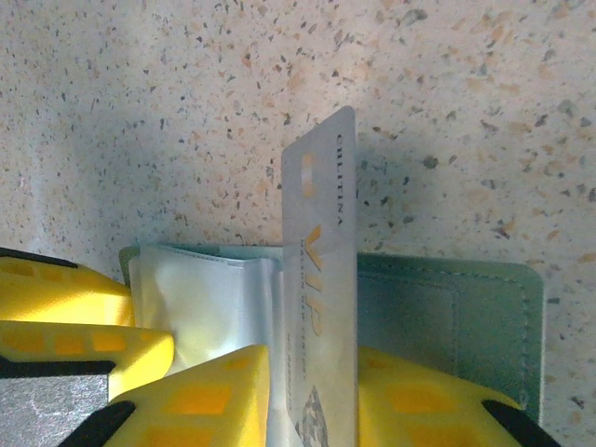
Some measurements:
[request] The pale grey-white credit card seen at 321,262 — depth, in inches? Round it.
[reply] 3 in
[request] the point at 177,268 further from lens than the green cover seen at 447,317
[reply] yes
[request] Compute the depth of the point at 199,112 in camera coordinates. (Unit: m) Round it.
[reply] 0.13 m
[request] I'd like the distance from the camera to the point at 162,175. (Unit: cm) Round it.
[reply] 15 cm
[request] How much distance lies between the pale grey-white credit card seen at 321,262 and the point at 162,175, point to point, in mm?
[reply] 96 mm
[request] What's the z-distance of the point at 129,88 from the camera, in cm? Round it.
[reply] 15 cm
